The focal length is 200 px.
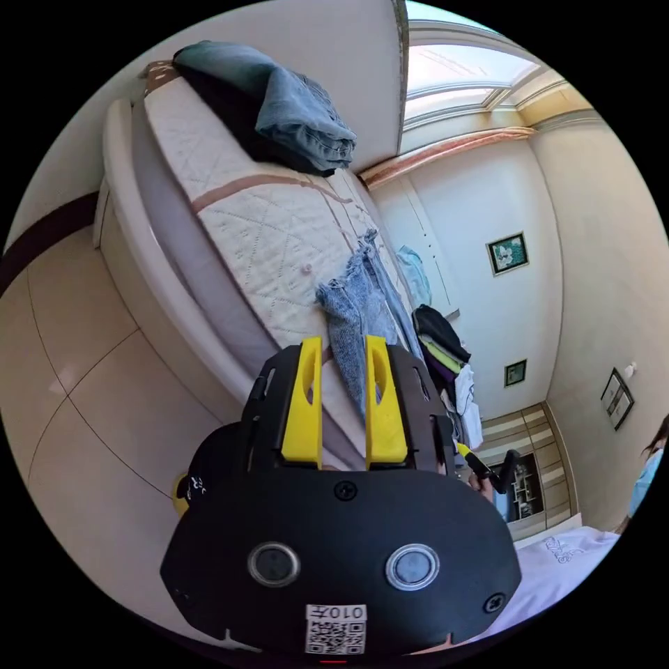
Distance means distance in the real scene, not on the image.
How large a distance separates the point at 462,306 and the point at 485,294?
1.525ft

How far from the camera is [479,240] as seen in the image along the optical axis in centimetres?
227.4

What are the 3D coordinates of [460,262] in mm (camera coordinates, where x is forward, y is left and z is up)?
(2566, -1965, 1250)

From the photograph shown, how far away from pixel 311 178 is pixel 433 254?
279.2 cm

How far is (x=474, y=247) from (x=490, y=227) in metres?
0.43

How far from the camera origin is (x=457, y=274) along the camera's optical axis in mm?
2683

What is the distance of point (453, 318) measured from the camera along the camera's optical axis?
3.11 meters

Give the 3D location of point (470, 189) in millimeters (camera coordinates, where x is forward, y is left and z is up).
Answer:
(1895, -1930, 2185)

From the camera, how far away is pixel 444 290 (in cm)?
289.9

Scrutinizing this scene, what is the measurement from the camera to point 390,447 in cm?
6.4

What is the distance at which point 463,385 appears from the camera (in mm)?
1214

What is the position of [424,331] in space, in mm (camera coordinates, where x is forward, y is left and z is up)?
(1132, -545, 66)

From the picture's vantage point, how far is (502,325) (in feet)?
9.32

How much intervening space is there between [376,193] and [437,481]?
3219 mm

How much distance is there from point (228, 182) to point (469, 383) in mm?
1673

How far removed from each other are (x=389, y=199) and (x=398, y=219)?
0.32 meters

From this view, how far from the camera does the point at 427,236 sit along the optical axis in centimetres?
252.3

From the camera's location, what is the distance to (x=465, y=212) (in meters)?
2.12
